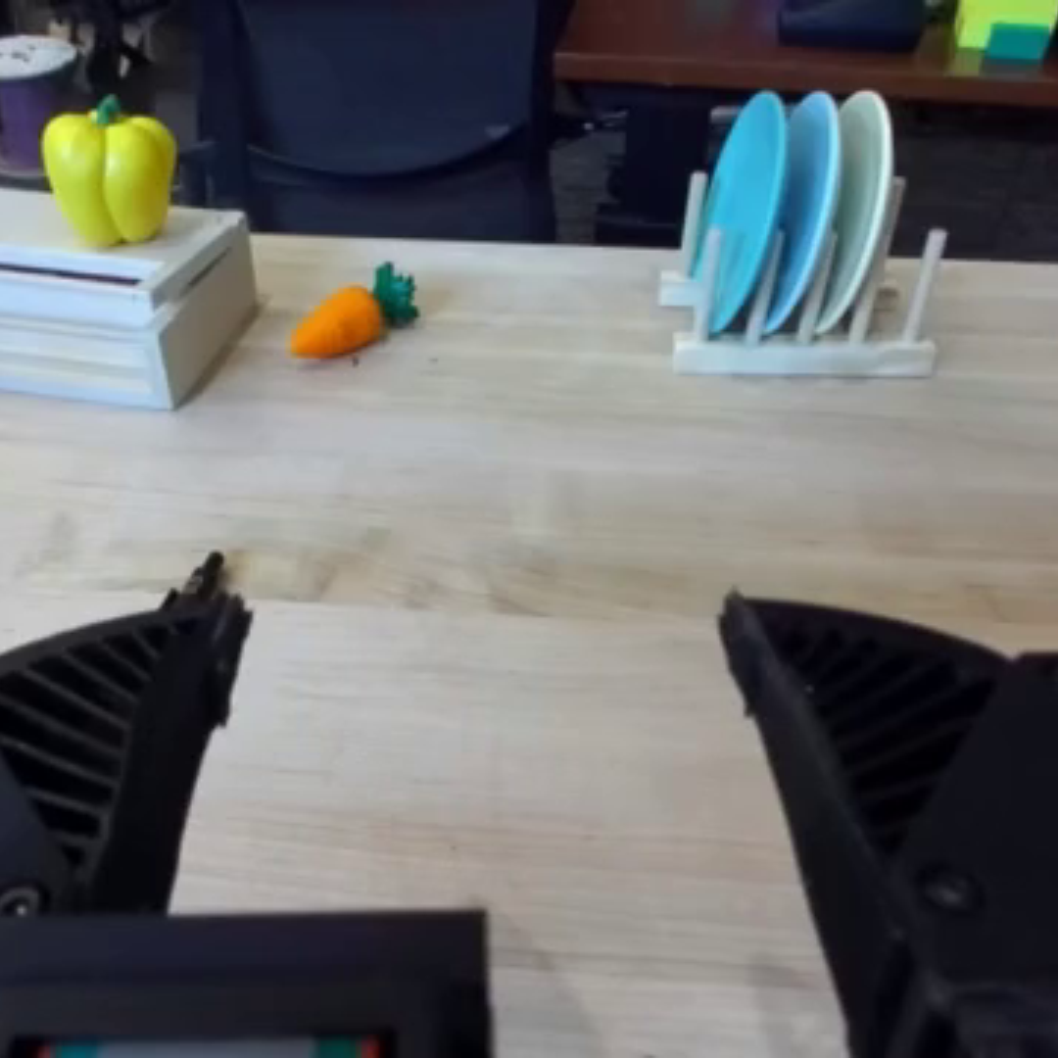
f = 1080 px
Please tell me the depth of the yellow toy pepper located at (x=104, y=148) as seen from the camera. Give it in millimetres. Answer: 485 mm
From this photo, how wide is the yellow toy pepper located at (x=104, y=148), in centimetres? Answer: 5.7 cm
